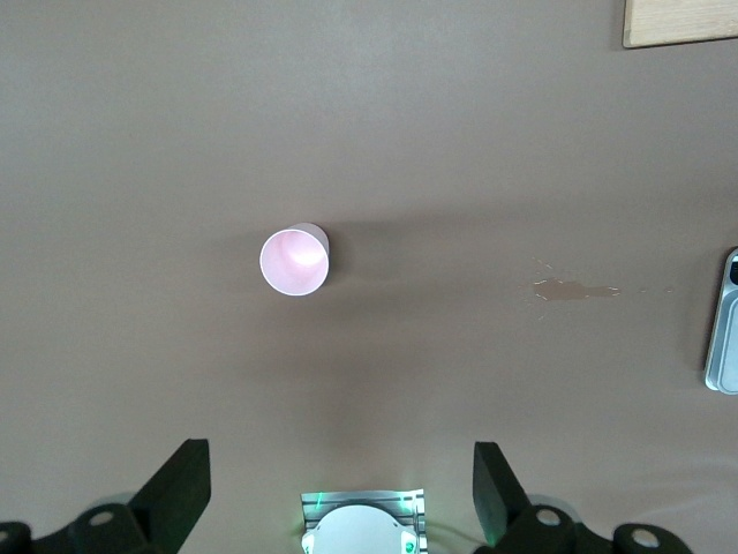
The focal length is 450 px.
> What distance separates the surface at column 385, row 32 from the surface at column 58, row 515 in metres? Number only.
0.89
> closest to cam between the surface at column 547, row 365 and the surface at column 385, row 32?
surface at column 385, row 32
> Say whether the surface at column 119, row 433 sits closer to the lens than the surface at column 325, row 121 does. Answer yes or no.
No
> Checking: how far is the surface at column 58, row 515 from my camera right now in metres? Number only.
0.74
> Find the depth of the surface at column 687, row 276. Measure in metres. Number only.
0.57
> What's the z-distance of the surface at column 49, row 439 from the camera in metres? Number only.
0.68
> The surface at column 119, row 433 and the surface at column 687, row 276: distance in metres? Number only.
0.83
